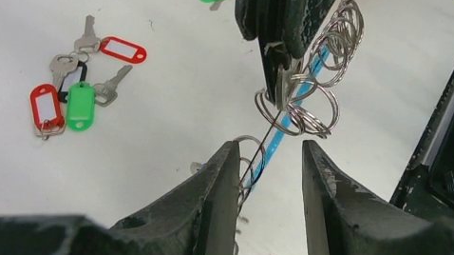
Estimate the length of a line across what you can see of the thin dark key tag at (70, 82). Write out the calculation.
Real span ~ 4.0 cm
Edges: (58, 98), (85, 65)
Apparent span = sqrt((85 - 58)**2 + (98 - 65)**2) = 43 px
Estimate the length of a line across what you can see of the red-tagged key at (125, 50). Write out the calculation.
Real span ~ 4.8 cm
Edges: (102, 42), (146, 58)
Apparent span = sqrt((146 - 102)**2 + (58 - 42)**2) = 47 px
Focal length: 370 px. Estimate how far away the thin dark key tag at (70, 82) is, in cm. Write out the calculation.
Depth = focal length * real span / apparent span = 370 * 4.0 / 43 = 34.4 cm
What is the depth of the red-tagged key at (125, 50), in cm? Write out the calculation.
Depth = focal length * real span / apparent span = 370 * 4.8 / 47 = 37.8 cm
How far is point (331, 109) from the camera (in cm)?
39.6
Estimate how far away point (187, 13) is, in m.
0.427
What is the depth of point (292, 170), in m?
0.348
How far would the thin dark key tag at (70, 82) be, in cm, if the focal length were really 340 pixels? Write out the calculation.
Depth = focal length * real span / apparent span = 340 * 4.0 / 43 = 31.6 cm
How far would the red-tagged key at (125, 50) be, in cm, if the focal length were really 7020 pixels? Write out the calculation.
Depth = focal length * real span / apparent span = 7020 * 4.8 / 47 = 716.9 cm
